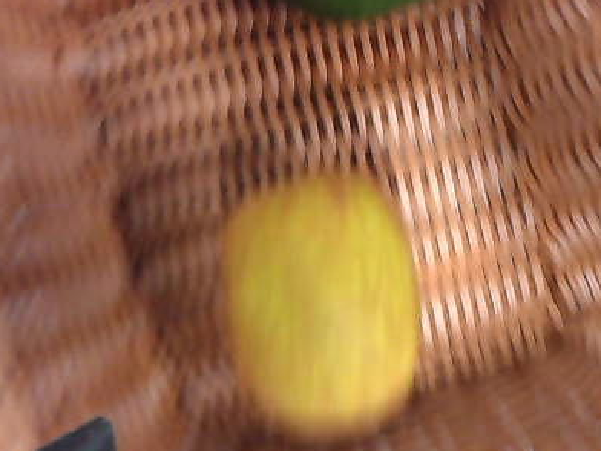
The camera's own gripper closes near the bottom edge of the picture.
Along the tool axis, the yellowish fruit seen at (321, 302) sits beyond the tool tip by 6.8 cm.
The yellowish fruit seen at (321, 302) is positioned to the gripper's left.
